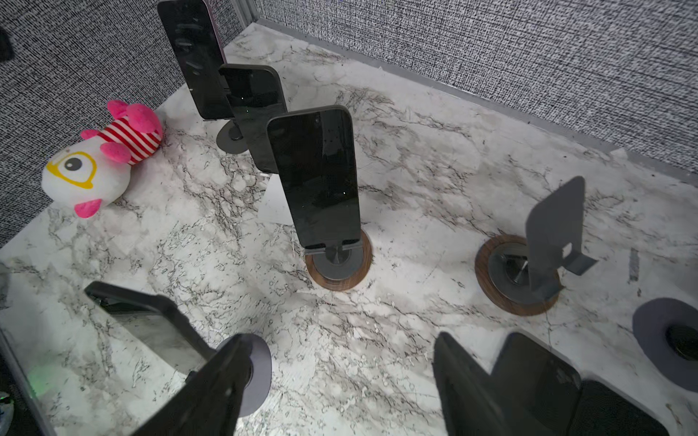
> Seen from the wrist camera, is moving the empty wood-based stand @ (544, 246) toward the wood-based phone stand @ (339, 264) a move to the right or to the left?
left
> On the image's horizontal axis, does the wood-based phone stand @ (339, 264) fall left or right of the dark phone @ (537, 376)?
left
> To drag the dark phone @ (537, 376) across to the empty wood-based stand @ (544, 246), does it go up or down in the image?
up
